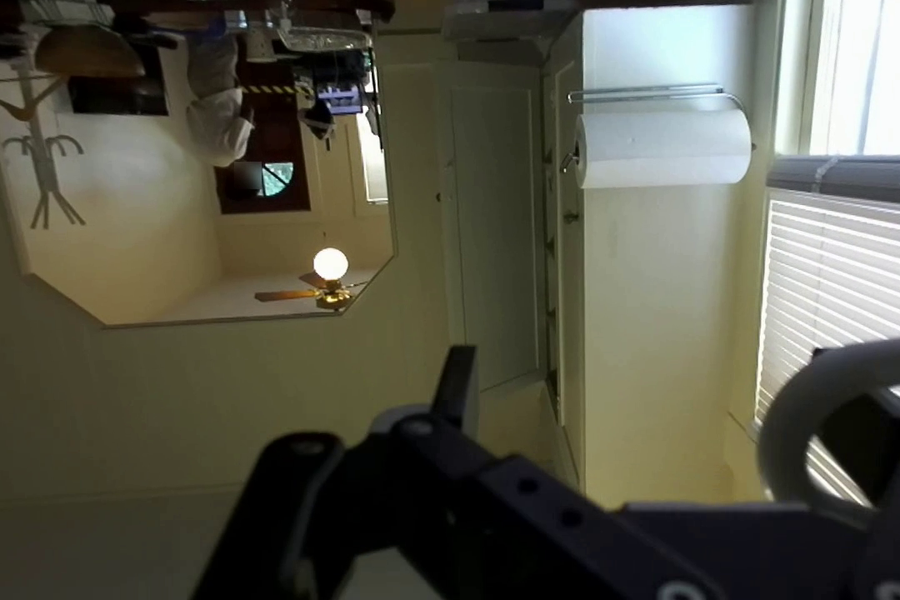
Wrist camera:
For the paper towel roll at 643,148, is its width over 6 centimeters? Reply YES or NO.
YES
